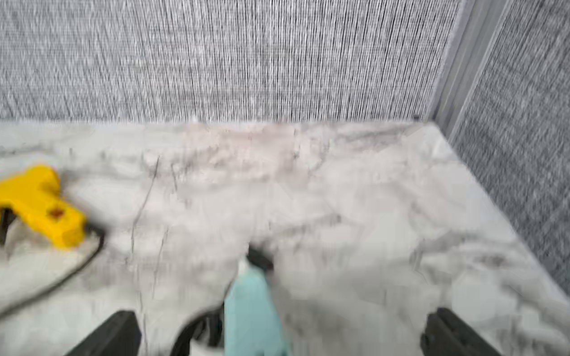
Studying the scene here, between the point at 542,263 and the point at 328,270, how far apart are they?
0.252 metres

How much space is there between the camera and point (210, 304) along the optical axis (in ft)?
0.828

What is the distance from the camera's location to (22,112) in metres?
0.438

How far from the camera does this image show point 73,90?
0.428 m

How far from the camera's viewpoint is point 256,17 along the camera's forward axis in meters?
0.397

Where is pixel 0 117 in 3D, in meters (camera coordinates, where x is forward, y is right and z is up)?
(0.439, -0.422, 0.084)

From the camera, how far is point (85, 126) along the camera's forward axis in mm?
432

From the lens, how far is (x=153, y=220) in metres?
0.313

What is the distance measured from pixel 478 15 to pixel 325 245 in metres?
0.356

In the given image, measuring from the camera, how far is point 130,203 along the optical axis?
329 mm

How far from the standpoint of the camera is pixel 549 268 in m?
0.334

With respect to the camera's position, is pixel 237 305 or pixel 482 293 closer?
pixel 237 305

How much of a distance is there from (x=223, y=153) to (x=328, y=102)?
0.613 ft

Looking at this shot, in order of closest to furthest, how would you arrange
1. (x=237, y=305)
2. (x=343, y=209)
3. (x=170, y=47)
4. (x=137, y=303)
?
(x=237, y=305), (x=137, y=303), (x=343, y=209), (x=170, y=47)

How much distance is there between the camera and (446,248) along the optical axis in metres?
0.297

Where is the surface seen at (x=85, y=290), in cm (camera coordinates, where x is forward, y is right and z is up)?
(25.8, -16.7, -8.7)

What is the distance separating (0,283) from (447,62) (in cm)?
57.2

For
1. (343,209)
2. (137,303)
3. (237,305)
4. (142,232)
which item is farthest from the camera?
(343,209)

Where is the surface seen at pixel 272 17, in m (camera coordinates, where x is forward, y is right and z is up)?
(0.397, -0.018, 0.203)

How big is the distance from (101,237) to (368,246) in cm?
25.6

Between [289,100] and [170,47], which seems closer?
[170,47]

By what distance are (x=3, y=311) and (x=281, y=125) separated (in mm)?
340

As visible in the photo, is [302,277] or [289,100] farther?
[289,100]
